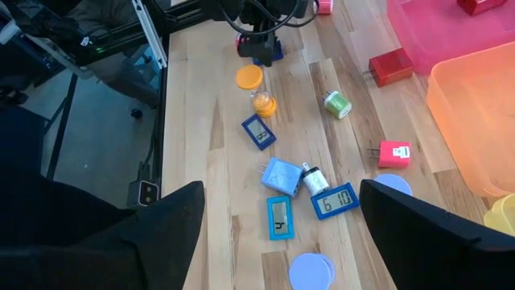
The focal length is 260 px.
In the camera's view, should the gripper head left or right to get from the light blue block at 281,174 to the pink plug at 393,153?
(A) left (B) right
(B) right
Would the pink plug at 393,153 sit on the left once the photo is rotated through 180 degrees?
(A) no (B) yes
(B) yes
